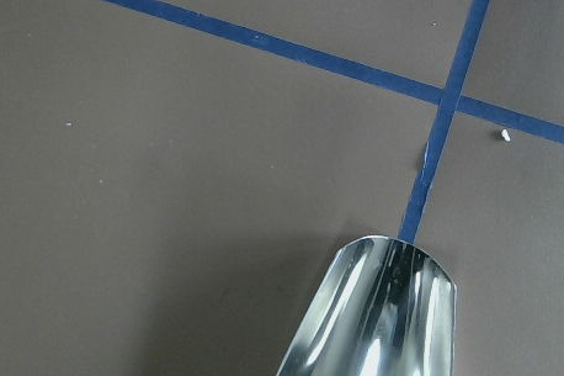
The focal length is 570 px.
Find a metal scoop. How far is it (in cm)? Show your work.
Position in the image: (365, 370)
Endpoints: (294, 339), (452, 345)
Size in the image = √((452 − 294)² + (345 − 339)²) = 158 px
True size ≈ 8.9 cm
Distance from the camera = focal length × true size / size in the image = 570 × 8.9 / 158 = 32.1 cm
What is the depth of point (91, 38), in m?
0.346
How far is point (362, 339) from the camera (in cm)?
31.3
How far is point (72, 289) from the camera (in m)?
0.339
